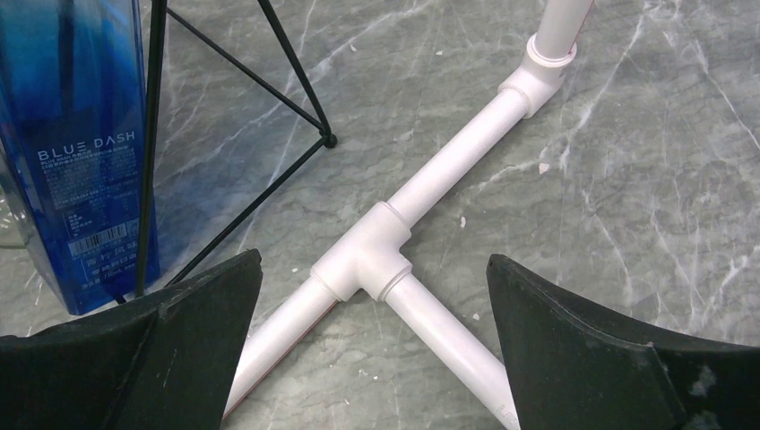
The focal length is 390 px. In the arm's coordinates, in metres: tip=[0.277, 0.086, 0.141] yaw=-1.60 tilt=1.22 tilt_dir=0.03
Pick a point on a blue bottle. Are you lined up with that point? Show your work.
Blue bottle: pixel (72, 84)
Where the gripper would land, going straight down: (401, 297)
Error right in the image ≈ -0.134 m
Error up in the image ≈ 0.079 m
Image right, in the arm's axes = (cos(yaw), sin(yaw)) = (cos(-1.60), sin(-1.60)) = (-0.029, -1.000)
Image up, in the arm's axes = (-sin(yaw), cos(yaw)) = (1.000, -0.029)
Move = error right × image right + error up × image up = -0.134 × (-0.029, -1.000) + 0.079 × (1.000, -0.029) = (0.083, 0.132) m
New position = tip + move = (0.277, 0.086) + (0.083, 0.132) = (0.360, 0.218) m
Distance to move = √(0.083² + 0.132²) = 0.156 m
Lined up (within 0.02 m)? 0.156 ≥ 0.02, so no
